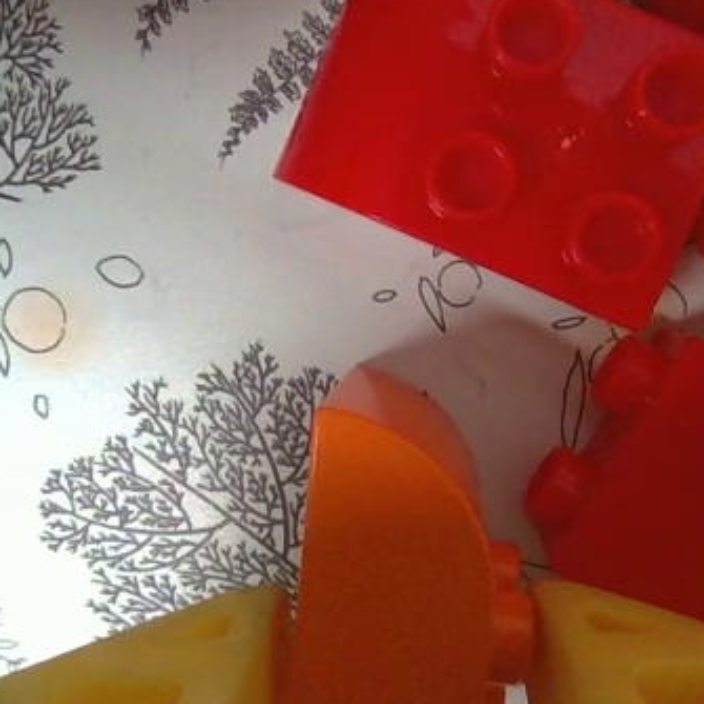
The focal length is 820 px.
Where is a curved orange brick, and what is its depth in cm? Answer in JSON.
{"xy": [415, 623], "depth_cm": 7.8}
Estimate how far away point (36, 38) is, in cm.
10.9
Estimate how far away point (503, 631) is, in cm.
8.2
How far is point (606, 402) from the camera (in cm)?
9.8
